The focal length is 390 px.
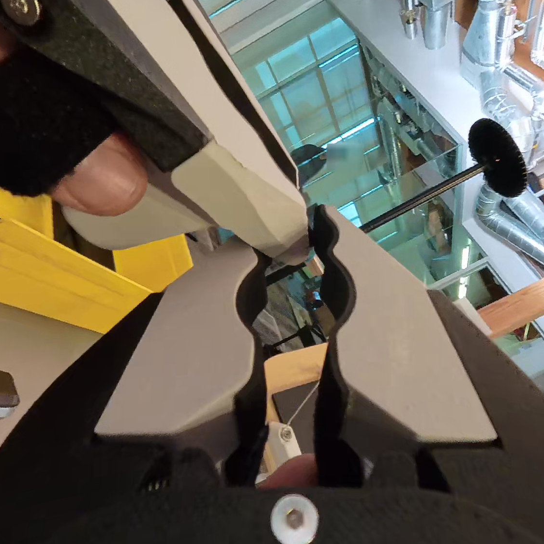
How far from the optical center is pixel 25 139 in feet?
0.264

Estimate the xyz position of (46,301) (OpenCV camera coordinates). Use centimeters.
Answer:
(-20.9, 2.5, 38.3)

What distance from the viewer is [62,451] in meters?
0.064

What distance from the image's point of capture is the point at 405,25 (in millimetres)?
3735

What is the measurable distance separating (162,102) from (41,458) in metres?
0.064

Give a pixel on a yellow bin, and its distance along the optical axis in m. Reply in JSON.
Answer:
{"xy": [19, 261], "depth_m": 0.317}

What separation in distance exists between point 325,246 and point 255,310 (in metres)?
0.029

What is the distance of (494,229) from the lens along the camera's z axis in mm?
3579

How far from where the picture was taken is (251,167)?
9.6 centimetres

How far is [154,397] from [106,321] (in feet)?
1.332

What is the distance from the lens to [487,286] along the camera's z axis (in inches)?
161.31

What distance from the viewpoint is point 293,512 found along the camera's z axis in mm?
54

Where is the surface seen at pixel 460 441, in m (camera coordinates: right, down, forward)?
(0.031, 0.027, 0.063)

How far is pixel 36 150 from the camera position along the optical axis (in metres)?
0.082
